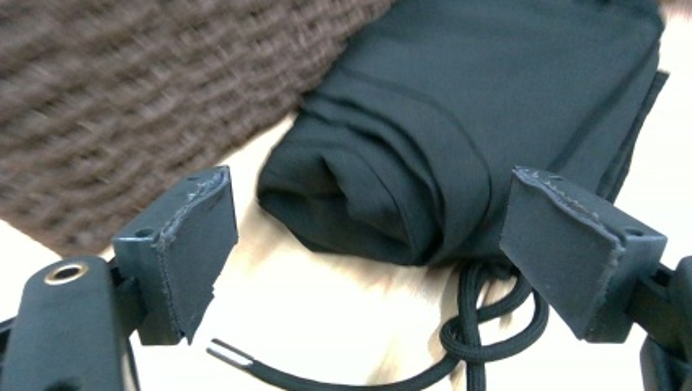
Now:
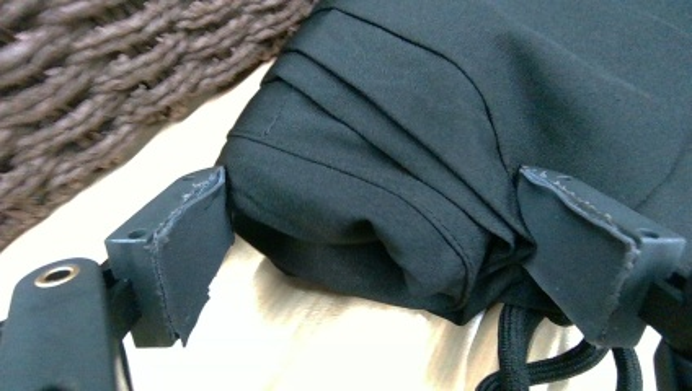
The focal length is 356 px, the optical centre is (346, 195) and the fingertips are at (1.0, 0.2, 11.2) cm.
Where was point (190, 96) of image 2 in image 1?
[250, 132]
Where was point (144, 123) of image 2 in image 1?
[221, 149]
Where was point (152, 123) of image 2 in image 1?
[224, 150]
